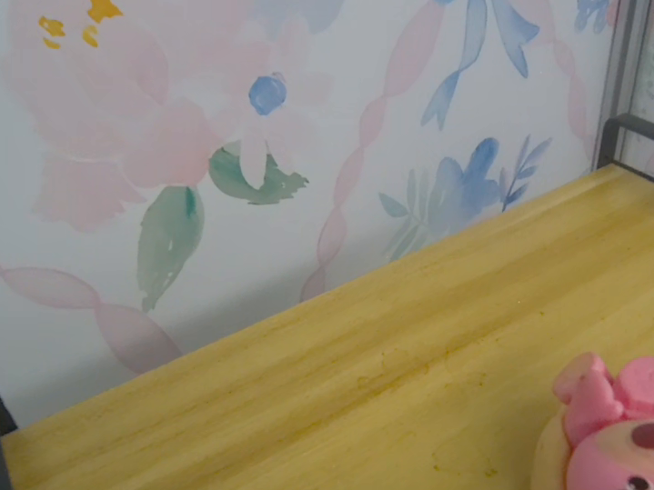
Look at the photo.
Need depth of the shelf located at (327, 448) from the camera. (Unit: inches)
Estimated at 7.1 inches.
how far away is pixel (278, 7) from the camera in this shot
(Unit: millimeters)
Somewhere near 454 millimeters.
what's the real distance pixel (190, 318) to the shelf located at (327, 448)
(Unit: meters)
I get 0.335 meters.
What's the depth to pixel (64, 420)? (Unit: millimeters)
The depth is 201 millimeters.
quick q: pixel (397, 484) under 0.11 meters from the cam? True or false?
False
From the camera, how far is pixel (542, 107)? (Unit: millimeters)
About 677 millimeters from the camera.
